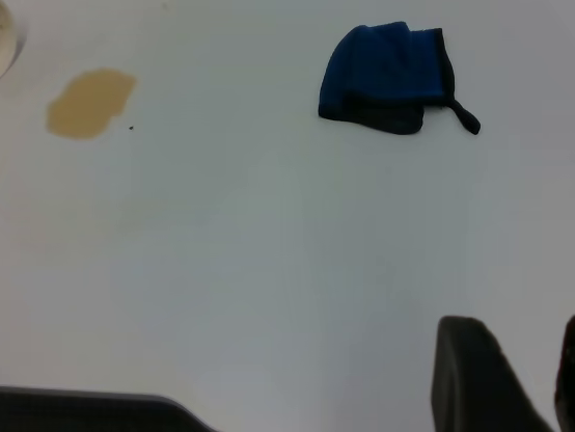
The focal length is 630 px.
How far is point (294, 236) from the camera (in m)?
0.537
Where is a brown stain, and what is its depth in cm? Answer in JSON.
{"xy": [94, 97], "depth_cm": 62.8}
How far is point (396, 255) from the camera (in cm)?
52.5
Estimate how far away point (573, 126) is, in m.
0.589
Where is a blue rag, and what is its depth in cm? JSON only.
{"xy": [387, 71], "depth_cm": 61.4}
